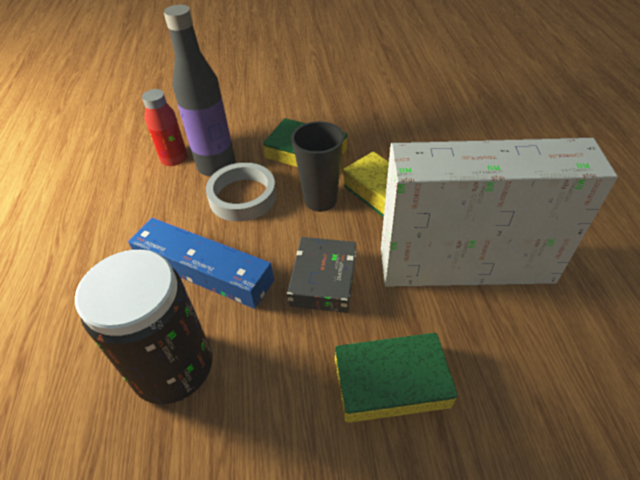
Query: Work out how far the box at [323, 275] is from the spot at pixel [305, 94].
[A] 0.43 m
[B] 0.14 m
[C] 0.25 m
[D] 0.08 m
Result: [A] 0.43 m
Query: Need depth of the sponge at [393, 377] from the camera.
[A] 0.22 m
[B] 0.46 m
Result: [B] 0.46 m
Query: How far off is the jar at [145, 325] from whoever took this picture?
[A] 1.50 m
[B] 0.75 m
[C] 0.38 m
Result: [C] 0.38 m
Query: From the camera's viewpoint, is the box at [323, 275] closer in than the spot at pixel [532, 151]?
[A] No
[B] Yes
Result: [A] No
